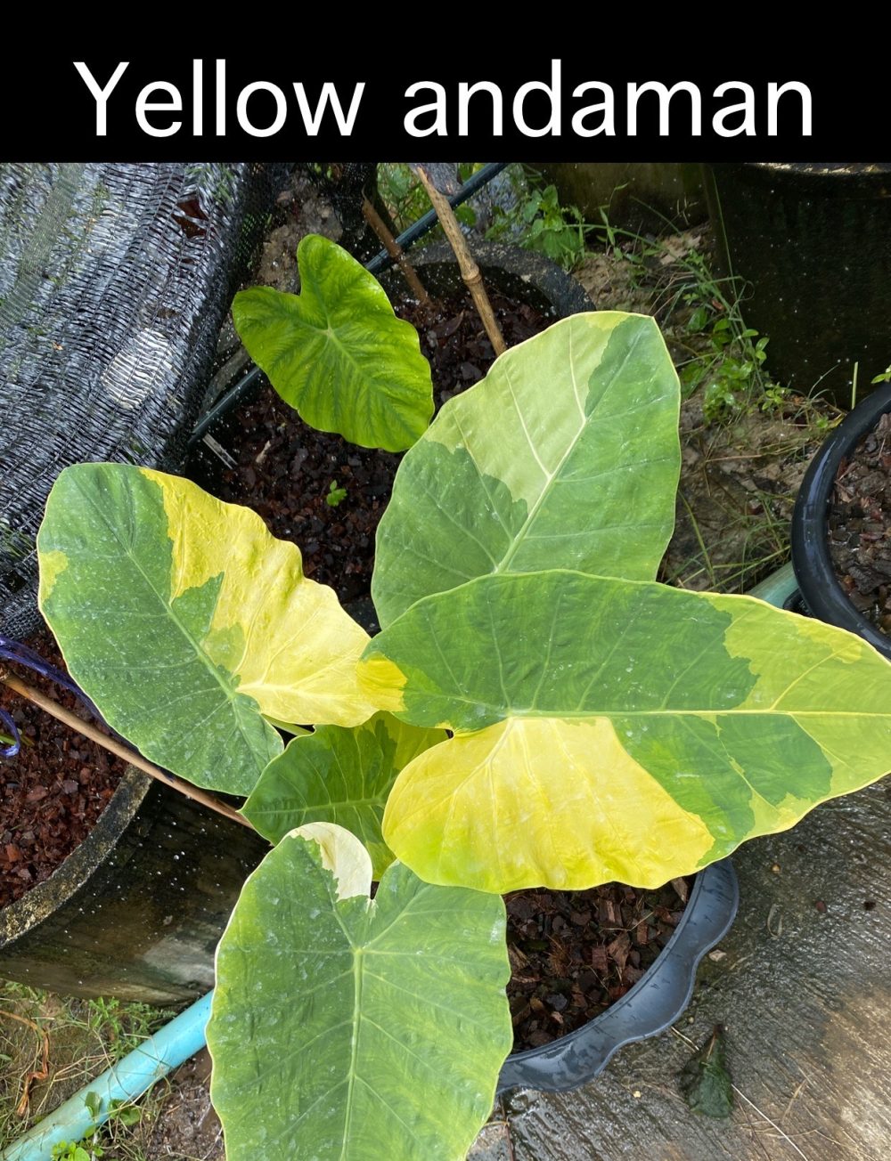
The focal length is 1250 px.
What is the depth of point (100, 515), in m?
0.811
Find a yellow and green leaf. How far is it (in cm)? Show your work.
Location: (191, 623)
Opposite edges: (52, 491), (355, 724)
Apparent size = √((355 − 52)² + (724 − 491)²) = 382 px
Actual size ≈ 25.3 cm
Distance from the camera = focal length × actual size ÷ apparent size = 1250 × 25.3 ÷ 382 = 82.8 cm
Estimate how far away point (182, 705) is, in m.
0.836
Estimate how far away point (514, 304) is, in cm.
122.8
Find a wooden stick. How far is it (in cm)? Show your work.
Location: (463, 260)
Opposite edges: (421, 167), (503, 353)
Apparent size = √((503 − 421)² + (353 − 167)²) = 203 px
Actual size ≈ 14.5 cm
Distance from the camera = focal length × actual size ÷ apparent size = 1250 × 14.5 ÷ 203 = 89.3 cm
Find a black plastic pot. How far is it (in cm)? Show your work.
Location: (641, 999)
Opposite edges: (501, 1091), (738, 894)
Apparent size = √((738 − 501)² + (1091 − 894)²) = 308 px
Actual size ≈ 23.6 cm
Distance from the camera = focal length × actual size ÷ apparent size = 1250 × 23.6 ÷ 308 = 95.8 cm
